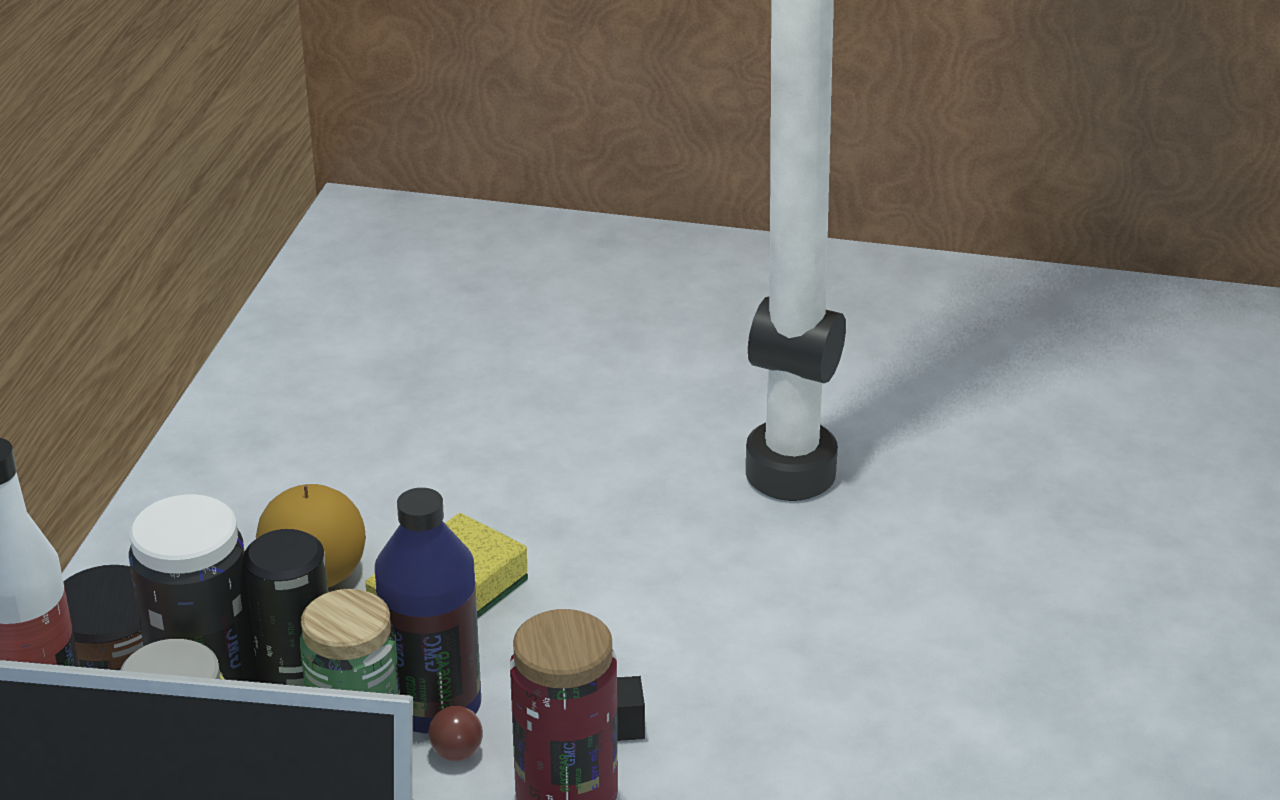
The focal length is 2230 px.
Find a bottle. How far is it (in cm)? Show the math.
Location: (431, 608)
Edge pixels: (389, 612), (476, 605)
Apparent size = √((476 - 389)² + (612 - 605)²) = 87 px
Physical size ≈ 5.8 cm
Distance = focal length · physical size / apparent size = 2230 · 5.8 / 87 = 148.7 cm
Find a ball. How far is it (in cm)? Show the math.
Location: (455, 733)
Edge pixels: (455, 706), (455, 760)
Apparent size = 760 - 706 = 54 px
Physical size ≈ 3.5 cm
Distance = focal length · physical size / apparent size = 2230 · 3.5 / 54 = 144.5 cm
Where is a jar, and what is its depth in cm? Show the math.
Location: (564, 708)
Edge pixels: (511, 705), (616, 704)
Apparent size = √((616 - 511)² + (705 - 704)²) = 105 px
Physical size ≈ 6.6 cm
Distance = focal length · physical size / apparent size = 2230 · 6.6 / 105 = 140.2 cm
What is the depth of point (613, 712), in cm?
141.4
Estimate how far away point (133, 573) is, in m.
1.461
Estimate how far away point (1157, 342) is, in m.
1.920
